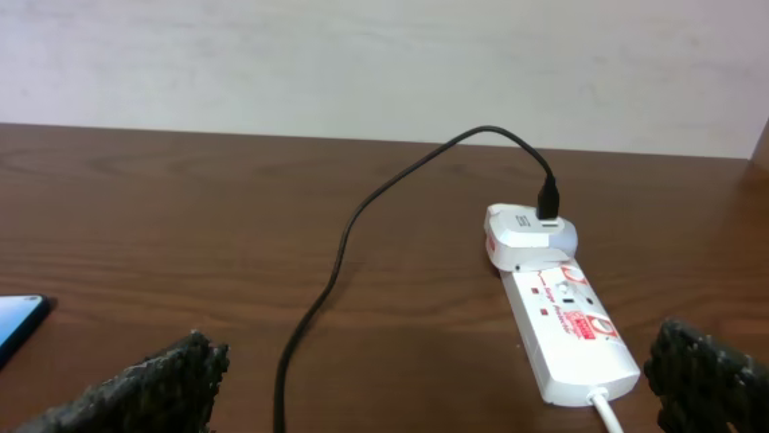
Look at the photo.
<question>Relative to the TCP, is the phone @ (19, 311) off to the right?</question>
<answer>no</answer>
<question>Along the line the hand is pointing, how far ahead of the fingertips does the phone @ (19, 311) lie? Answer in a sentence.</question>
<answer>Projected onto the approach axis, the distance from the fingertips to the phone @ (19, 311) comes to 17.0 centimetres.</answer>
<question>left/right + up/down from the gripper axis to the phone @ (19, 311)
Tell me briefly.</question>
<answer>Move the gripper 28.0 centimetres left and 11.7 centimetres down.</answer>
